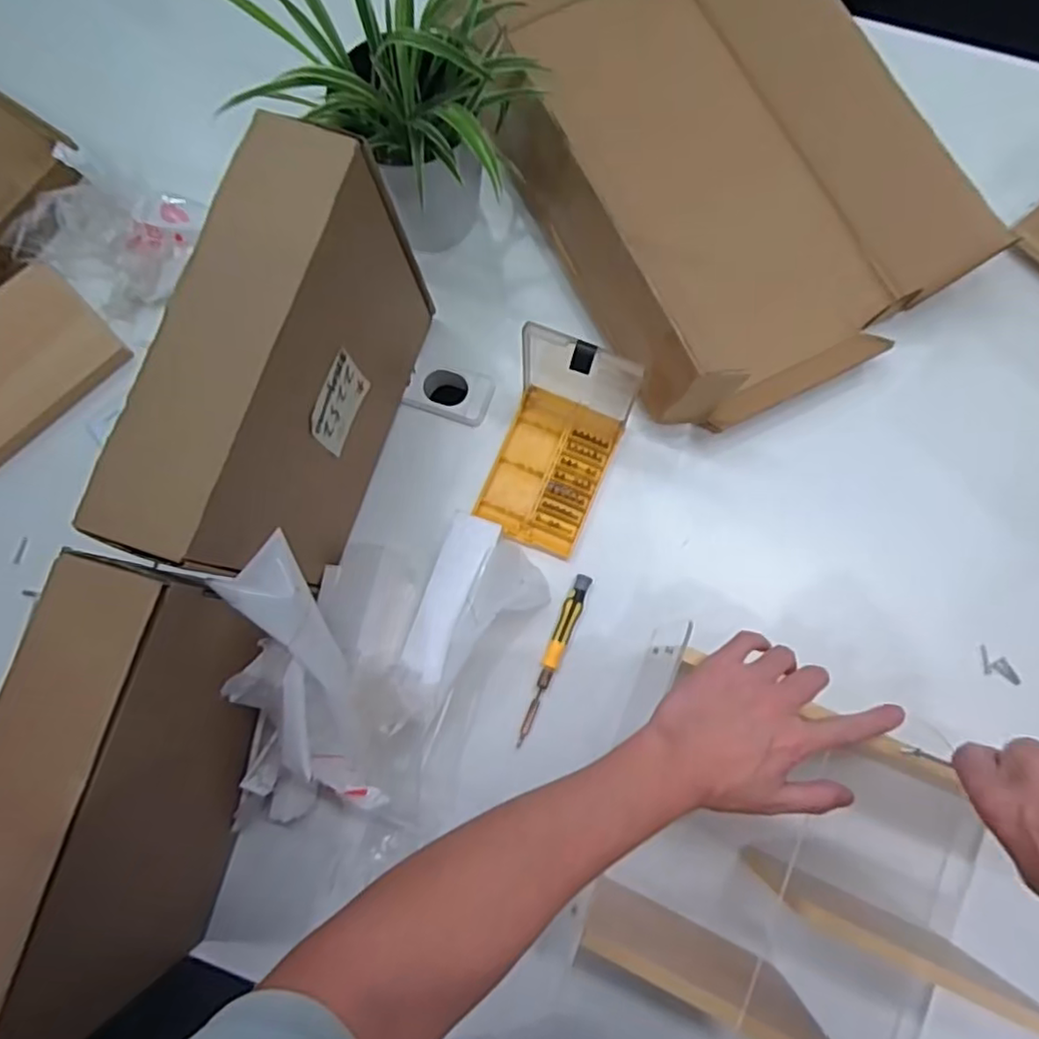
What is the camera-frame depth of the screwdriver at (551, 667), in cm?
65.7
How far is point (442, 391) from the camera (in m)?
0.70
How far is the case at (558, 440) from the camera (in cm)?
62.4
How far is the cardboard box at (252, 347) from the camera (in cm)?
56.7
